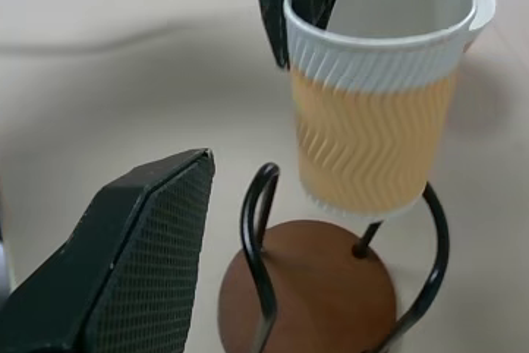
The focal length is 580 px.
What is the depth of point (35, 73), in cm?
39.6
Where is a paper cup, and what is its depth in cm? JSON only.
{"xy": [372, 76], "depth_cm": 18.5}
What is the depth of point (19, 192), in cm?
35.2
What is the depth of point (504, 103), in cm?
45.5
